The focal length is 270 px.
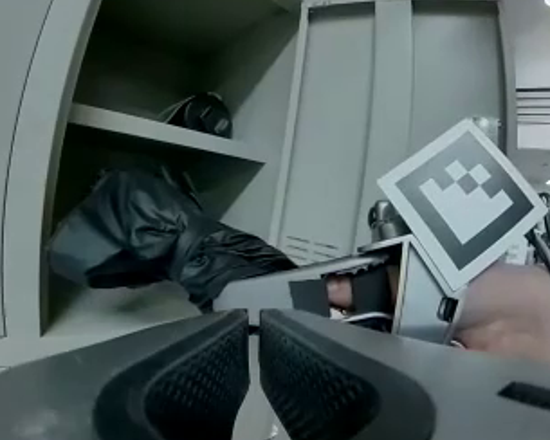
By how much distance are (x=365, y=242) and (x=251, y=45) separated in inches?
14.75

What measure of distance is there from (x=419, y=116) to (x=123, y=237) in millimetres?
311

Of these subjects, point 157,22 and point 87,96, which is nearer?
point 157,22

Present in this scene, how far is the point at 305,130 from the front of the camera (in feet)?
1.079

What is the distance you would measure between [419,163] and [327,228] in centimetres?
19.4

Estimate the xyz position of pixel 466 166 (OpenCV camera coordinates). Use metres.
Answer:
(0.097, -0.024, 0.123)

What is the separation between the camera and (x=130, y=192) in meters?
0.204

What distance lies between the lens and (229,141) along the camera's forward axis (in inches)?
13.16

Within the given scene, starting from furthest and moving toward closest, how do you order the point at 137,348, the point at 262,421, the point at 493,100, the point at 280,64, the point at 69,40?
the point at 262,421, the point at 280,64, the point at 493,100, the point at 69,40, the point at 137,348

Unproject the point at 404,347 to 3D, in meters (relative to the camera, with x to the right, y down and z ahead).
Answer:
(0.040, 0.039, 0.078)

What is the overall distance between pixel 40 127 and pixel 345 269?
9.09 inches

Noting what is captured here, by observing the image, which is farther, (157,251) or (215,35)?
(215,35)

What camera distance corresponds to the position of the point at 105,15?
1.183ft

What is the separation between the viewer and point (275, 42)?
37.2 centimetres

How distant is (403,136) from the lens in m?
0.270

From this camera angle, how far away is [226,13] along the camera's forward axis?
34.6cm

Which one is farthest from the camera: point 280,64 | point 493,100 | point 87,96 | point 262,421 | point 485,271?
point 87,96

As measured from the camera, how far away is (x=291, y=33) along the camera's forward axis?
13.58 inches

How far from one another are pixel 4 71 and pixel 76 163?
16.42 inches

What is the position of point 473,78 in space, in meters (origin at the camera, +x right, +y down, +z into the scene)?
(0.222, -0.145, 0.241)

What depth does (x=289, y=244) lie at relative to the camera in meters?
0.345

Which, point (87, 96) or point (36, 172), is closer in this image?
point (36, 172)

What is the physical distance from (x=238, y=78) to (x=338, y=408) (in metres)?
0.487
